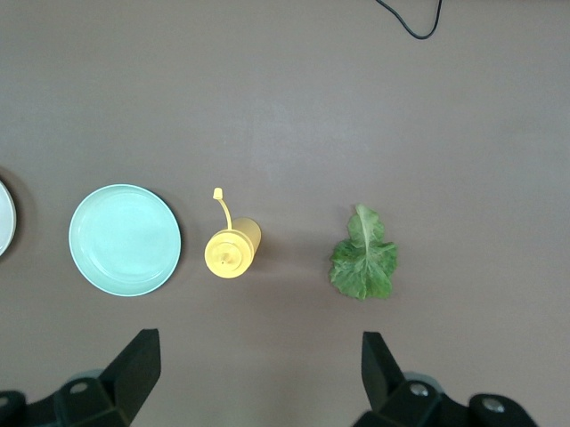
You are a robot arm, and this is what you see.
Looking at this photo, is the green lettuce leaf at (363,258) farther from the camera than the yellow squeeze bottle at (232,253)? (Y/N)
Y
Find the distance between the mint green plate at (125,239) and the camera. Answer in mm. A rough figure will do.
613 millimetres
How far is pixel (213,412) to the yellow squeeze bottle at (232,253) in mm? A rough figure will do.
394 millimetres
